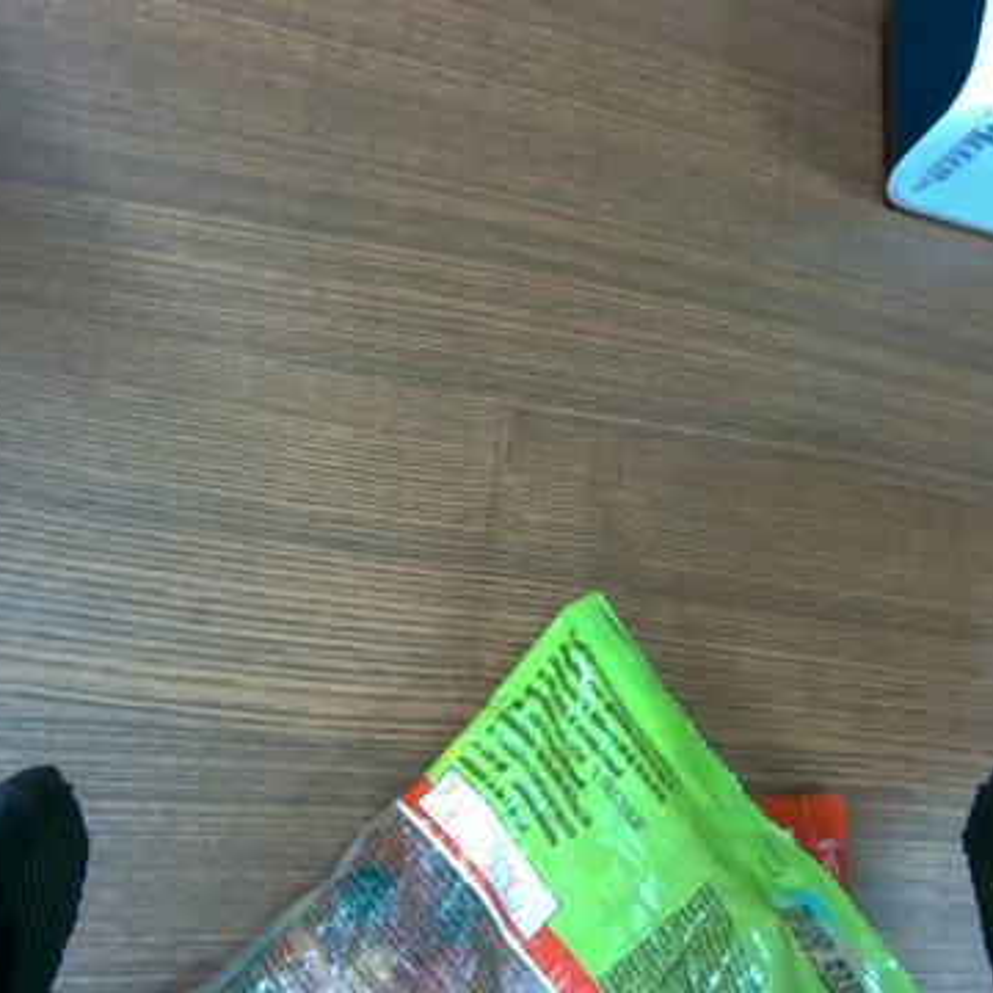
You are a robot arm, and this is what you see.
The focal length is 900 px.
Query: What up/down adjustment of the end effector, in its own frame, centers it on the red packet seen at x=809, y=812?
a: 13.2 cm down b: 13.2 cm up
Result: a: 13.2 cm down
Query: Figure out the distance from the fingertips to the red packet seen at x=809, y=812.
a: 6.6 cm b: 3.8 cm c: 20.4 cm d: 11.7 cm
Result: c: 20.4 cm
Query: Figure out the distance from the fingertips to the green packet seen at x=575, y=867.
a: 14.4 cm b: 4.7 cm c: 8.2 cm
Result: a: 14.4 cm
